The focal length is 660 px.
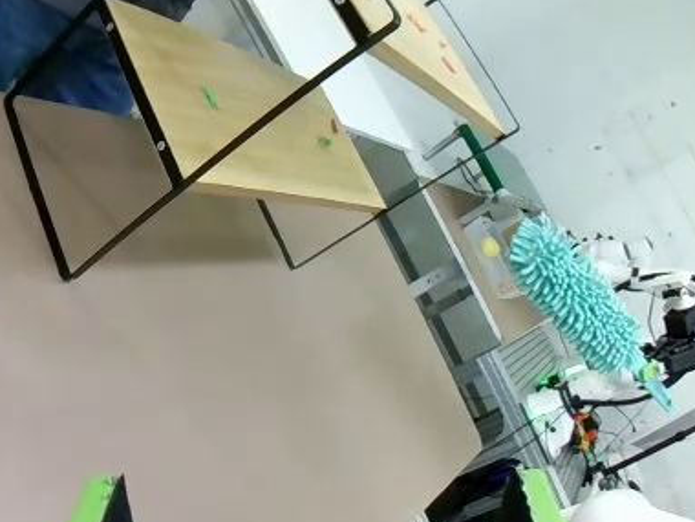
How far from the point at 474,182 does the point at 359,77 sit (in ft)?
2.397

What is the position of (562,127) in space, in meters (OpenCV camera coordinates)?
(1.217, -0.753, 3.566)

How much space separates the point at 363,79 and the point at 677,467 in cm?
286.1

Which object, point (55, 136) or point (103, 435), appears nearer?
point (103, 435)

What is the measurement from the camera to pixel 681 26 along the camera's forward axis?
3229 millimetres

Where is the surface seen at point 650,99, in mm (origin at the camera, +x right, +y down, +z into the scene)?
(1673, -887, 3324)

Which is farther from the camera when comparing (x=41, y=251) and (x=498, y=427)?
(x=498, y=427)

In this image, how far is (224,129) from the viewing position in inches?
22.95

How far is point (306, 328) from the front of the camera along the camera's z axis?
2.817 ft

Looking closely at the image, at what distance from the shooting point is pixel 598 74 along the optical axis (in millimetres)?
3464

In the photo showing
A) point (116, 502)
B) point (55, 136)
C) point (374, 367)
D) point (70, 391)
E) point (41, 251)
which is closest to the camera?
point (116, 502)

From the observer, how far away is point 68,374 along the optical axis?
1.650 feet

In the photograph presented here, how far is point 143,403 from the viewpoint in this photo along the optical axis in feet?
1.832

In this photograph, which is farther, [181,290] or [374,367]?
[374,367]

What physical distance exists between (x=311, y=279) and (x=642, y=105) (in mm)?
3067

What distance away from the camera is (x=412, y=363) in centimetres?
109.0

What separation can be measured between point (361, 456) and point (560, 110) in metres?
3.191

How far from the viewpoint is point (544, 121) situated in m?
3.608

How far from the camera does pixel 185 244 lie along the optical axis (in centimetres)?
73.0

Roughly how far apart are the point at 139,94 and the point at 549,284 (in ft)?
1.937

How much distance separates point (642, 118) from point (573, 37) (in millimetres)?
610

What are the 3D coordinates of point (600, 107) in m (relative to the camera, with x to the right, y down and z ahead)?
(1.419, -0.857, 3.458)

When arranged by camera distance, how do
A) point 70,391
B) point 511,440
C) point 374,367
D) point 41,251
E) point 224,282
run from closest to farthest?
point 70,391
point 41,251
point 224,282
point 374,367
point 511,440
